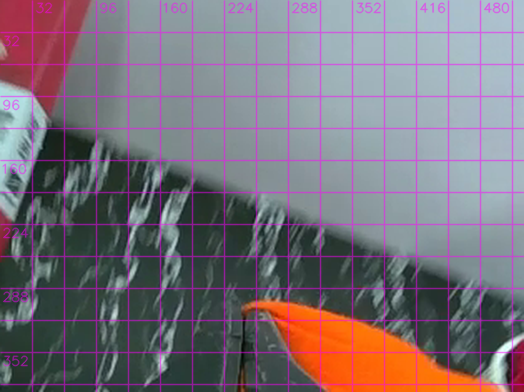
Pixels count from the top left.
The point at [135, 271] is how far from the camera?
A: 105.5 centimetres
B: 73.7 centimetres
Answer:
B
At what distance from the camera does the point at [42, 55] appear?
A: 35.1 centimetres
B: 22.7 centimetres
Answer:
A
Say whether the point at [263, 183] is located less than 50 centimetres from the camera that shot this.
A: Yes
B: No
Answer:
B
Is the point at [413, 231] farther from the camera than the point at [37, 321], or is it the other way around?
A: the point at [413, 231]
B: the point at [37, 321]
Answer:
A
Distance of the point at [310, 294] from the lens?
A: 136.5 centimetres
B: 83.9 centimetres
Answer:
B
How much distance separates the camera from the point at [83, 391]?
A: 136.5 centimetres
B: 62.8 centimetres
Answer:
B
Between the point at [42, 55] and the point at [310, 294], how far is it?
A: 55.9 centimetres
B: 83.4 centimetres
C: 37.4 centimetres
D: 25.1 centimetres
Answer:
A
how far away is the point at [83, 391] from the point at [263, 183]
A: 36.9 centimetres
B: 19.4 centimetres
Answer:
A
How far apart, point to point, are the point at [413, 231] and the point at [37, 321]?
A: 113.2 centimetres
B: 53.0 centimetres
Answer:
B
